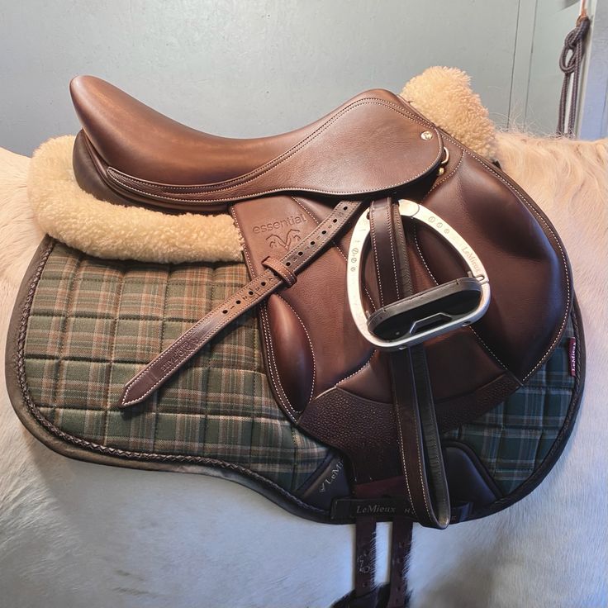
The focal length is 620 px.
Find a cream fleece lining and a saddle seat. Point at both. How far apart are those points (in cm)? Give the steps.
Cream fleece lining: pixel (209, 230), depth ≈ 72.5 cm
Saddle seat: pixel (242, 165), depth ≈ 74.8 cm
Offset across the image ≈ 8.9 cm
Depth offset = 74.8 - 72.5 = 2.3 cm
Total distance = √(offset across the image² + depth offset²) = √(8.9² + 2.3²) = 9.2 cm
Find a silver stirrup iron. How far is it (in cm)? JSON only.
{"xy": [425, 301], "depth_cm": 63.1}
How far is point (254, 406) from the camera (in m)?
0.691
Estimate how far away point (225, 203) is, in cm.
74.5
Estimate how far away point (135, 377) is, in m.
0.671
